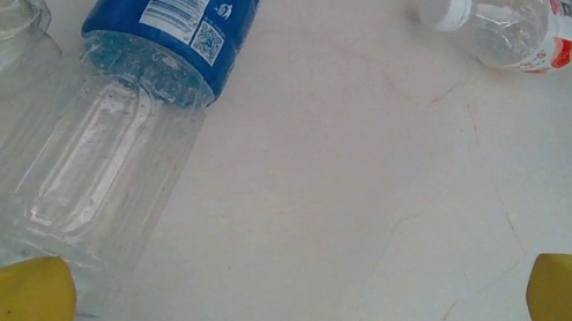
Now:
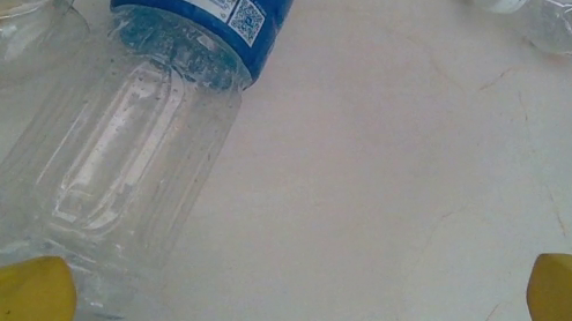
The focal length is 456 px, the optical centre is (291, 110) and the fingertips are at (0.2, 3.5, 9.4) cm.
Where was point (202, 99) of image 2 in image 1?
[168, 114]
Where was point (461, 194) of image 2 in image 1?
[417, 200]
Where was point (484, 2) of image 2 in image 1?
[430, 22]
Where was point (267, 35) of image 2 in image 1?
[227, 55]
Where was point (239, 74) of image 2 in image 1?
[202, 91]
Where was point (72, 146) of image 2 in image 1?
[47, 158]
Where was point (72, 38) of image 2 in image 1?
[46, 61]
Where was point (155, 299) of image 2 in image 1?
[127, 300]
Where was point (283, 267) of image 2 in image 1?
[249, 272]
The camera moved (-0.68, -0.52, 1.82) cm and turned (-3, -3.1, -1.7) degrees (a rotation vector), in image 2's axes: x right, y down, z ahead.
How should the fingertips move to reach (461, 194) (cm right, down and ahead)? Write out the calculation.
Match in image 1: (417, 200)
Lens distortion: small
With the camera's turn undone = (417, 200) rotated by (3, 3.1, 1.7) degrees = (440, 181)
Shift in x = 440 − 461 = -21 px
Pixels from centre = 440 − 291 = 149 px
Depth = (focal length × move right − pixels from centre × move ahead) / shift = (456 × (-0.68) − 149 × 1.82) / (-21) = (-310.08 − 271.18) / (-21) = -581.26 / (-21) = 27.7 cm
Right of the camera = (x − centre x) × depth / focal length = (461 − 291) × 27.7 / 456 = 10.3 cm
Down from the camera = (y − centre y) × depth / focal length = (194 − 110) × 27.7 / 456 = 5.1 cm
Offset = (right, down, depth) − fingertips = (10.3, 5.1, 27.7) − (0.2, 3.5, 9.4) = (10.1, 1.6, 18.3) cm
Would closing now pinch that exact spot? no
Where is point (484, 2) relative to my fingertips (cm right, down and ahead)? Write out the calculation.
Match in image 1: (430, 22)
Lens distortion: small
With the camera's turn undone = (430, 22) rotated by (3, 3.1, 1.7) degrees = (462, 0)
Shift in x = 462 − 484 = -22 px
Pixels from centre = 462 − 291 = 171 px
Depth = (focal length × move right − pixels from centre × move ahead) / shift = (456 × (-0.68) − 171 × 1.82) / (-22) = (-310.08 − 311.22) / (-22) = -621.3 / (-22) = 28.2 cm
Right of the camera = (x − centre x) × depth / focal length = (484 − 291) × 28.2 / 456 = 11.9 cm
Down from the camera = (y − centre y) × depth / focal length = (2 − 110) × 28.2 / 456 = -6.7 cm
Offset = (right, down, depth) − fingertips = (11.9, -6.7, 28.2) − (0.2, 3.5, 9.4) = (11.7, -10.2, 18.8) cm
Would closing now pinch that exact spot? no
